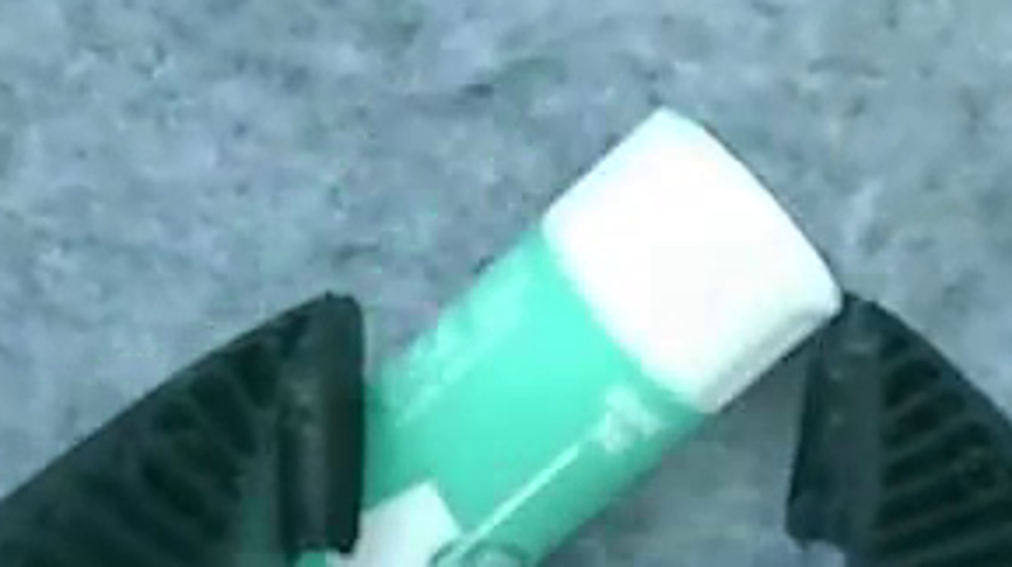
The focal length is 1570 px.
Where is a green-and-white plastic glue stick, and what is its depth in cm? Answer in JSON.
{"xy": [530, 449], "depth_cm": 12.1}
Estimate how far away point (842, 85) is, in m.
0.124
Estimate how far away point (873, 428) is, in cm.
10.7
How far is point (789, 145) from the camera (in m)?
0.125
